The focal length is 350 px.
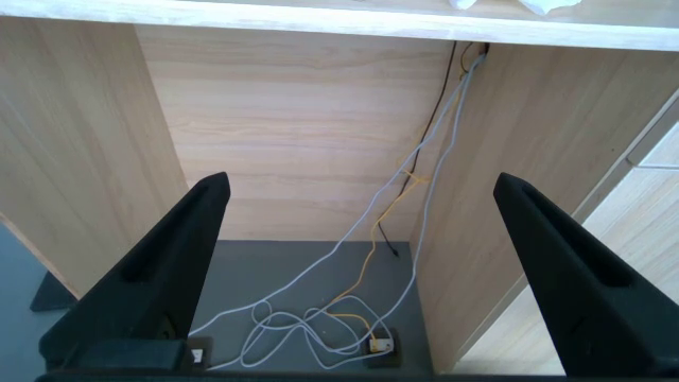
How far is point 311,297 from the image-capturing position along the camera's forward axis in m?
1.111

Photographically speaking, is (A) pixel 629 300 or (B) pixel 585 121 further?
(B) pixel 585 121

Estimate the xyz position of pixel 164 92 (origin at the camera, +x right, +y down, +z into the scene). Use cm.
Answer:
(-40.8, -26.5, 82.4)

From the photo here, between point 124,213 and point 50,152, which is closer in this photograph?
point 50,152

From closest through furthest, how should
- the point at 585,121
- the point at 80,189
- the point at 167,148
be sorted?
the point at 585,121 → the point at 80,189 → the point at 167,148

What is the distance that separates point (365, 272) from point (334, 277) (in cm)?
10.3

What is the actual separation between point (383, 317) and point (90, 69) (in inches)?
36.71

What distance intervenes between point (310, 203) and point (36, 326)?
0.849 meters

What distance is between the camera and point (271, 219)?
1.152 meters

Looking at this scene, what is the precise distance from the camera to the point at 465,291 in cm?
82.6

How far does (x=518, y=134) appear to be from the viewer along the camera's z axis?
621mm

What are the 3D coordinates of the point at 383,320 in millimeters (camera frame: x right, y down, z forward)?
(128, 345, 1086)

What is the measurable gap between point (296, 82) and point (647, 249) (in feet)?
2.353

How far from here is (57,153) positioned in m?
0.533

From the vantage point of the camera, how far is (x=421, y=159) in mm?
994

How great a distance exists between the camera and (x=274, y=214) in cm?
113.6

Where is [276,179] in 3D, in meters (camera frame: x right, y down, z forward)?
(-0.186, -0.076, 1.034)

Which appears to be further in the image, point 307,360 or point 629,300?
point 307,360

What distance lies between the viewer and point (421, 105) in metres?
0.870

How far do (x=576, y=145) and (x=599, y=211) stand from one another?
9.4 centimetres

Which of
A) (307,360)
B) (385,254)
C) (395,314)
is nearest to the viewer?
(307,360)

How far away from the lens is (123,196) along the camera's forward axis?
69.9 cm

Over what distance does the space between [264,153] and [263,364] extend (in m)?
0.585
